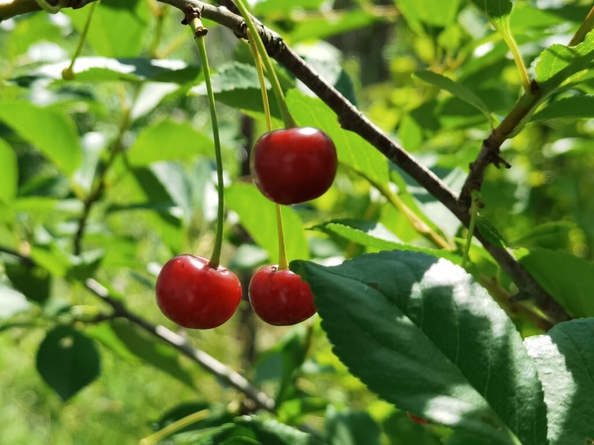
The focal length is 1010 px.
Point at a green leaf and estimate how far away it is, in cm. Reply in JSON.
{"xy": [121, 70], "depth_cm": 27.2}
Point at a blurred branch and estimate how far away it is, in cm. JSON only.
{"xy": [184, 347], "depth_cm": 40.0}
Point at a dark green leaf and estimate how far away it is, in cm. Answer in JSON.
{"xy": [377, 237], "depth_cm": 25.6}
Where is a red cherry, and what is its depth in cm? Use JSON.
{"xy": [294, 164], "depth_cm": 22.1}
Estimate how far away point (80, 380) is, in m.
0.392
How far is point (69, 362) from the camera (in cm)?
39.6
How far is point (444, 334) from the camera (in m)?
0.206
